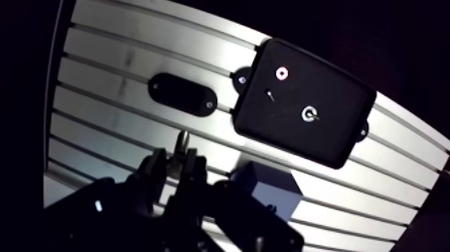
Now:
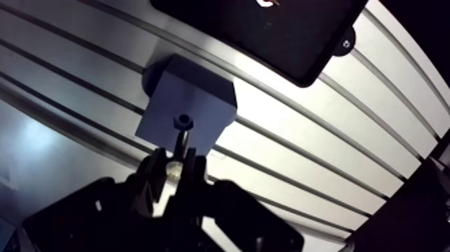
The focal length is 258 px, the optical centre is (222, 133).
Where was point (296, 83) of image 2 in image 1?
[334, 168]
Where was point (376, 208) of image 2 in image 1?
[399, 235]
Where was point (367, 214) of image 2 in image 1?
[394, 241]
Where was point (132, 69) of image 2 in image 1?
[220, 173]
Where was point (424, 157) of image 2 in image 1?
[430, 188]
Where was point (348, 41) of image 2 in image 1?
[364, 130]
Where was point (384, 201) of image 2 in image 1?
[405, 228]
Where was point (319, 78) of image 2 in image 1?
[349, 159]
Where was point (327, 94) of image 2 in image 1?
[354, 168]
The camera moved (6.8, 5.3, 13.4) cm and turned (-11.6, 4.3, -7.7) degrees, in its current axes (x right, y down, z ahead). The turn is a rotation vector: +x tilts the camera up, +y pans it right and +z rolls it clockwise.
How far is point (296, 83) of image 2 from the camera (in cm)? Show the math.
Match in image 1: (334, 168)
Lens distortion: too large to triangulate
Depth ~ 27.1 cm
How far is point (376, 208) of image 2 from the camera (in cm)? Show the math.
Match in image 1: (399, 235)
Lens distortion: too large to triangulate
Depth ~ 41.1 cm
